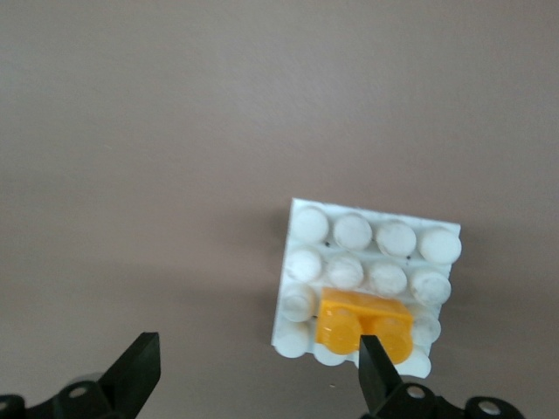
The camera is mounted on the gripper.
Along the viewing direction, how far away is the yellow block at [366, 326], in mm? Number only.

226

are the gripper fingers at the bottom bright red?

no, they're black

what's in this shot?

A white studded toy brick plate with a smaller orange-yellow brick on it, on a plain brownish-grey surface, with two black gripper fingers at the bottom edge.

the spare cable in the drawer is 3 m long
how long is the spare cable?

The spare cable is 3 m long.

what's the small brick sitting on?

the white studded brick

